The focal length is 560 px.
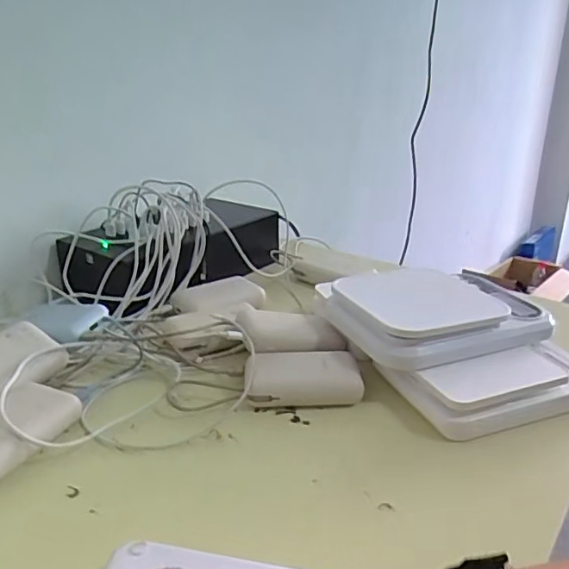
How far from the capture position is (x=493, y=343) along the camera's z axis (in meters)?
0.511

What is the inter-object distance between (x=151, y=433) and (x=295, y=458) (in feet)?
0.392

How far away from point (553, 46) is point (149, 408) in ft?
7.332

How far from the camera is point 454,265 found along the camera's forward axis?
7.616ft

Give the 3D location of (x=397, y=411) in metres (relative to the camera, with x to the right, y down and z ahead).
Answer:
(0.097, 0.109, 0.485)

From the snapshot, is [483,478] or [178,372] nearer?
[483,478]

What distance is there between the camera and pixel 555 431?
47.5 cm

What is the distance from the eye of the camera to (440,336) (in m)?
0.488

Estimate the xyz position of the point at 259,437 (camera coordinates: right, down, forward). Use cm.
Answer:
(-2.0, 12.5, 46.2)

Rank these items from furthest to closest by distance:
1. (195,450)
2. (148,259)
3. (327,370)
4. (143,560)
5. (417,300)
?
(148,259) > (417,300) > (327,370) > (195,450) > (143,560)

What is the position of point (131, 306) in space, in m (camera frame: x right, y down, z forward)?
(-0.174, 0.025, 0.642)

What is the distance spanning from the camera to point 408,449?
45.3 cm

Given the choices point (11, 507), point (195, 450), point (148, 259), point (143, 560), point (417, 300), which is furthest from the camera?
point (148, 259)

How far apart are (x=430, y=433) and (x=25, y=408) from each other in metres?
0.331

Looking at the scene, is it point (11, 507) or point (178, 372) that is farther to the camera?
point (178, 372)

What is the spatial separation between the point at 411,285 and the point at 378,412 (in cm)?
15.8

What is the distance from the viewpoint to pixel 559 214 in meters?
2.642

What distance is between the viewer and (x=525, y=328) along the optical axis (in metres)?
0.531

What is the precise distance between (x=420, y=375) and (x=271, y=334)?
148 millimetres

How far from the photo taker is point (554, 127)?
234.3 cm

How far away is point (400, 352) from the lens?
48.2 centimetres

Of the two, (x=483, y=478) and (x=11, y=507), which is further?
(x=483, y=478)

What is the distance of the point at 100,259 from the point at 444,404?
0.424m
